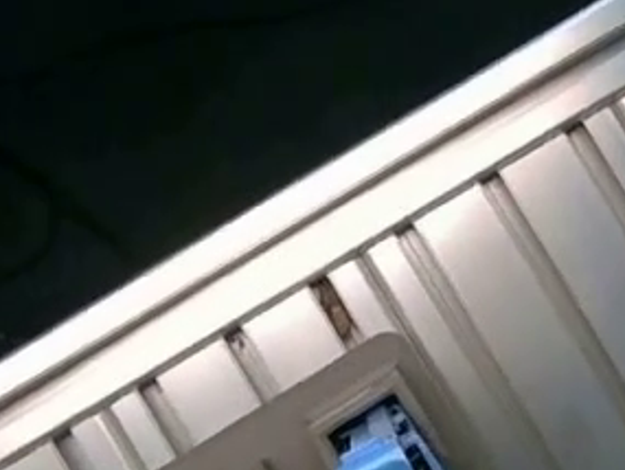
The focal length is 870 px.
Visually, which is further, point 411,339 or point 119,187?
point 119,187

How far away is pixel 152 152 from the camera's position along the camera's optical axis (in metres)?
1.18

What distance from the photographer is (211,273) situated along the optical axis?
0.35 meters

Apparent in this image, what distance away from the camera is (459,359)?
0.34 metres

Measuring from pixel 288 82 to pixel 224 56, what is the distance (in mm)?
92

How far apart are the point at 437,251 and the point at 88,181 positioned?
907 millimetres

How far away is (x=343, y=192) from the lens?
34.7 cm

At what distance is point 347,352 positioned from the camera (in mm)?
337

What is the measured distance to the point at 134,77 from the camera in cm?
118.5

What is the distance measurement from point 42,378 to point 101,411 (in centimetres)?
2.7

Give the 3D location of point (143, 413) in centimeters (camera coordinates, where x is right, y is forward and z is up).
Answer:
(-6.7, 34.5, -7.1)

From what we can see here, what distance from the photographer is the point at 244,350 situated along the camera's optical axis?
0.35 metres

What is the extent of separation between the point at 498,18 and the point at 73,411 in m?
0.96

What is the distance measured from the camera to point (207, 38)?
1183mm

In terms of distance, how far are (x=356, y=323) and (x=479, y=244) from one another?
0.06 meters

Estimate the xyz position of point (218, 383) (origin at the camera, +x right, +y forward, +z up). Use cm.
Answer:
(-3.7, 34.4, -5.9)

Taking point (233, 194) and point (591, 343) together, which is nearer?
point (591, 343)

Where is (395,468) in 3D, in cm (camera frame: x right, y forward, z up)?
(1.7, 17.7, -4.9)

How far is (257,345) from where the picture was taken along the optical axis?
345mm

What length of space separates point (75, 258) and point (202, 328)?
0.87 metres
